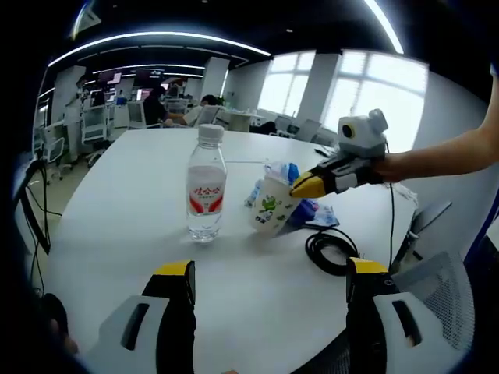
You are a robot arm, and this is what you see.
For my lab report, what is the width of the paper cup? [centimetres]
Answer:
Around 6.0 cm
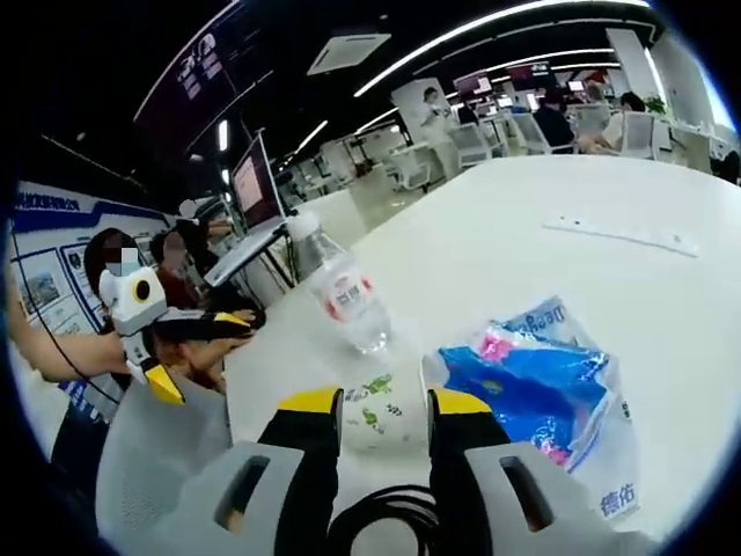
For my lab report, what is the width of the bottle @ (343, 290)? [centimetres]
Answer:
Around 5.3 cm
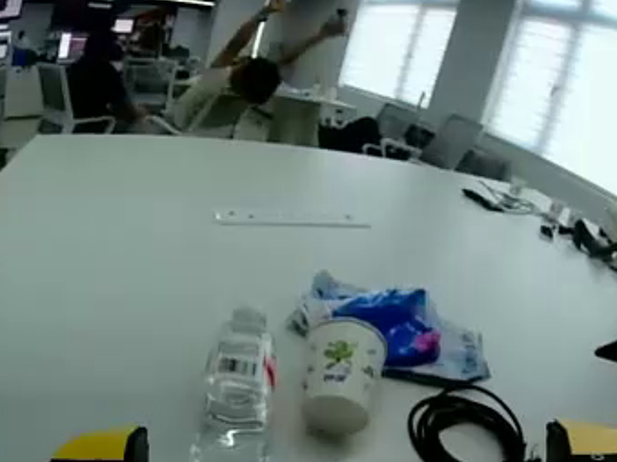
For my lab report, what is the width of the white paper cup? [centimetres]
Answer:
Around 5.7 cm
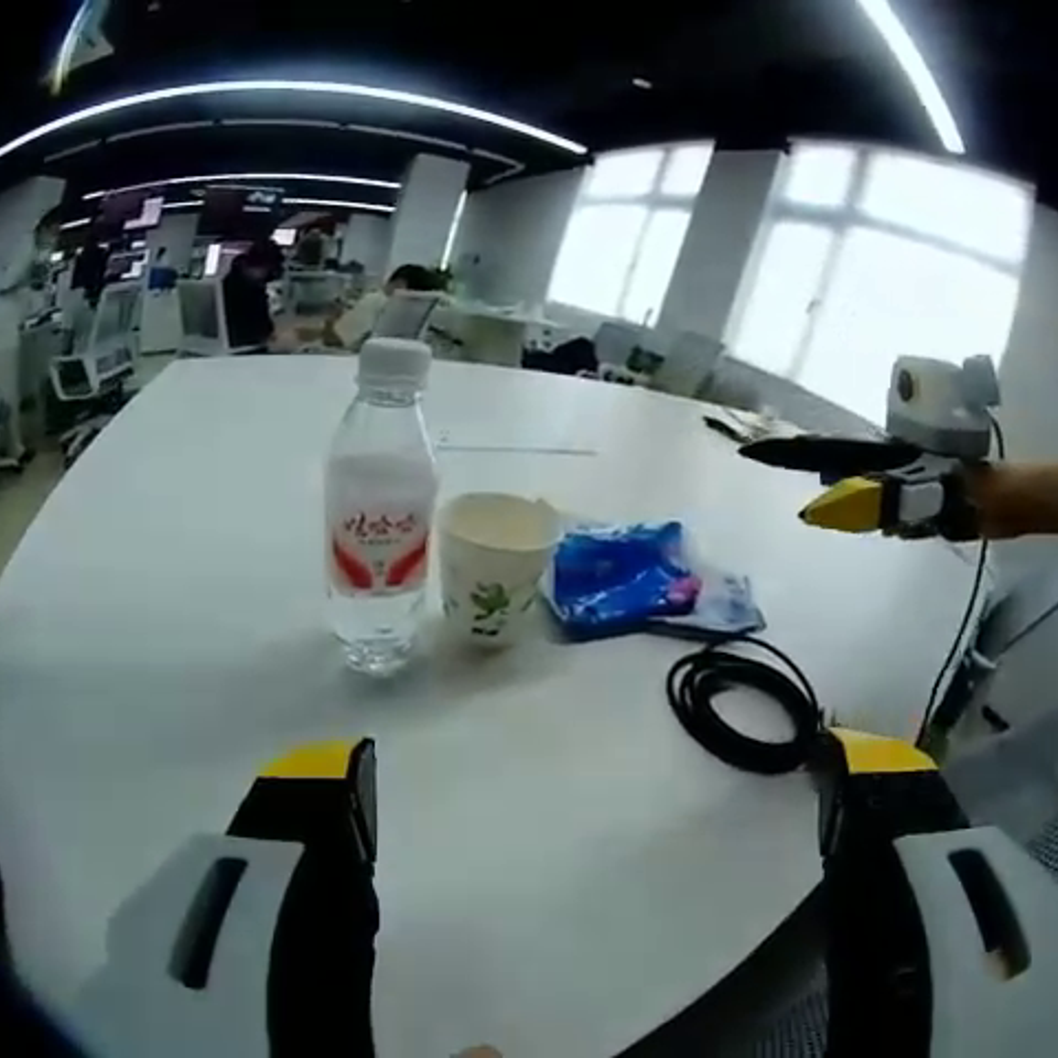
For my lab report, what is the width of the cup? [centimetres]
Answer:
Around 6.0 cm
